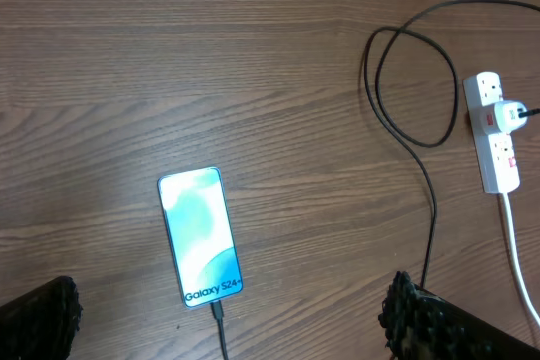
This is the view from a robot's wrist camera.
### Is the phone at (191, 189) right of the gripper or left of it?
Left

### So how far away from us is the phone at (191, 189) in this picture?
Around 38.9 cm

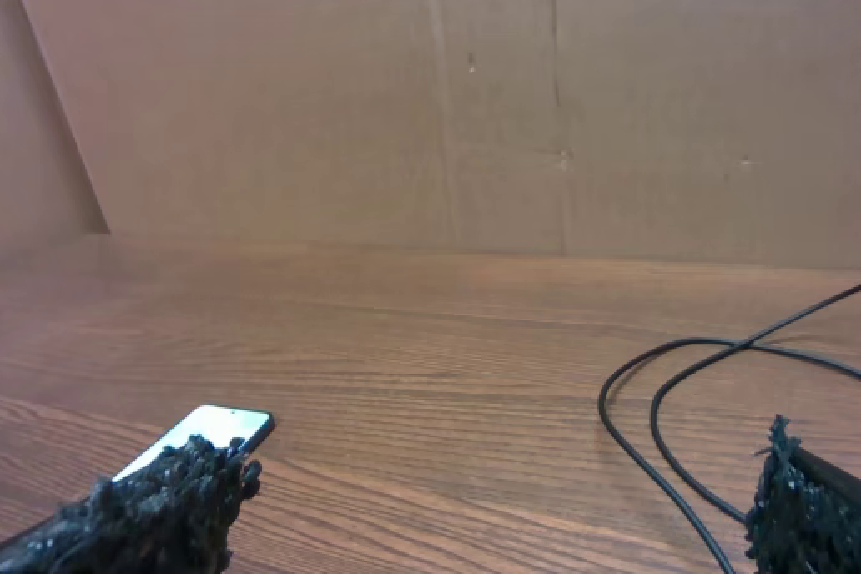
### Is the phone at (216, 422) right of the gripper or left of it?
Left

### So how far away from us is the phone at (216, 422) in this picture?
Around 41.0 cm

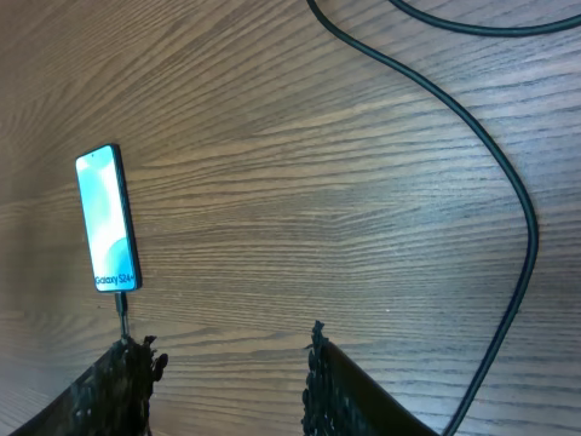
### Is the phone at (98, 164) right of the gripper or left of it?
Left

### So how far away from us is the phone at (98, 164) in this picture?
Around 43.1 cm

